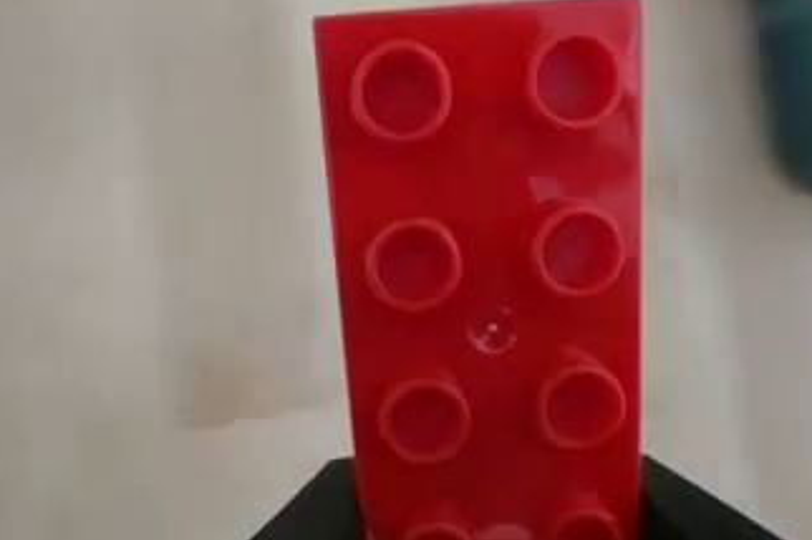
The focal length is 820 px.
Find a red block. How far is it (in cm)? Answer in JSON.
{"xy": [482, 124], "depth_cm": 7.5}
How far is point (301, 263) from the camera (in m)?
0.229
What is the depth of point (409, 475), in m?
0.084
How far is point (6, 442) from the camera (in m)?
0.199
